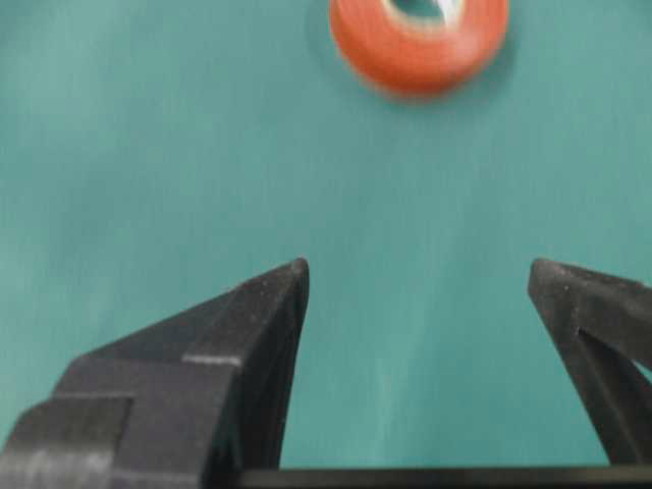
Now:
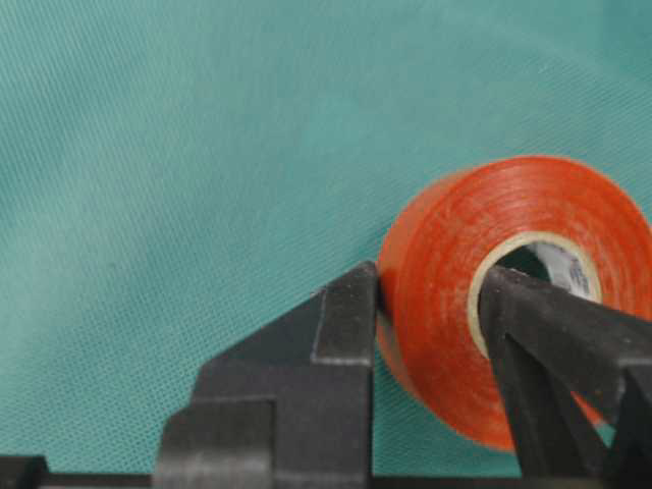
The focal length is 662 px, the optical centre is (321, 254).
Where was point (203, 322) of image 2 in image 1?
[238, 19]
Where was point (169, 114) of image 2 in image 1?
out of view
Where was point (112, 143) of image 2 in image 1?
out of view
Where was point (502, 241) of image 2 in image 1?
out of view
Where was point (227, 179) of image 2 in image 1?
out of view
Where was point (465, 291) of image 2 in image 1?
out of view
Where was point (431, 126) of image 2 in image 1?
out of view
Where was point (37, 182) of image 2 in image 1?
out of view
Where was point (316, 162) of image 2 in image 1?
out of view
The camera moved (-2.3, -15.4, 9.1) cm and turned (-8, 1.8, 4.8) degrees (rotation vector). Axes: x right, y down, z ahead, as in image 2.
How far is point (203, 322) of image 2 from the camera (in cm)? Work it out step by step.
Same point in image 1: (238, 19)
Lens distortion: small
Without the rotation = (238, 19) rotated by (8, -1.8, -4.8) degrees = (186, -83)
Parallax in y = -83 - 322 = -405 px
Pixels from centre = -83 - 254 = -337 px
Depth = (focal length * move down - pixels from centre * move ahead) / parallax = (662 * (-15.4) - (-337) * 9.1) / (-405) = (-10194.8 - (-3066.7)) / (-405) = -7128.1 / (-405) = 17.6 cm
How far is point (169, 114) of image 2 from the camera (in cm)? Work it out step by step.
Same point in image 1: out of view, so can't triangulate
Estimated depth: about 17.9 cm
